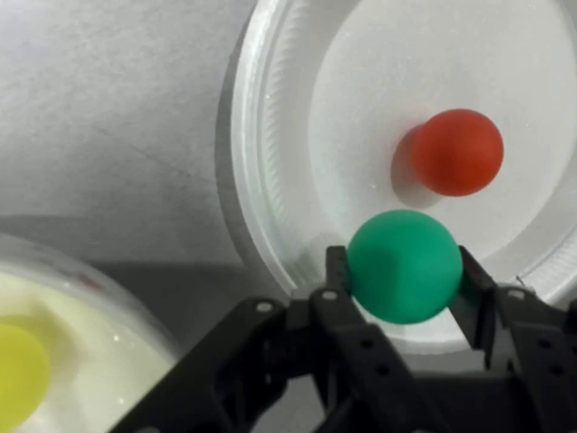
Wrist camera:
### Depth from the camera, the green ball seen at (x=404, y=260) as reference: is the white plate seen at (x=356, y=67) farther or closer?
farther

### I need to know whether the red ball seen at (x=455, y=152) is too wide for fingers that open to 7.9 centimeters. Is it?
No

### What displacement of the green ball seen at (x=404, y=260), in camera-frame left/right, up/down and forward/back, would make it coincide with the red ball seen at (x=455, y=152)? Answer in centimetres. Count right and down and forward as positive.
3.2, -4.1, 4.8

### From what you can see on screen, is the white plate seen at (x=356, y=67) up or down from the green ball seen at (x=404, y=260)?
up

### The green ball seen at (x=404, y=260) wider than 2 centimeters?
Yes

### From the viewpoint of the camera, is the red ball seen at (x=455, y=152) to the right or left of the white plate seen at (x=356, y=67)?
right

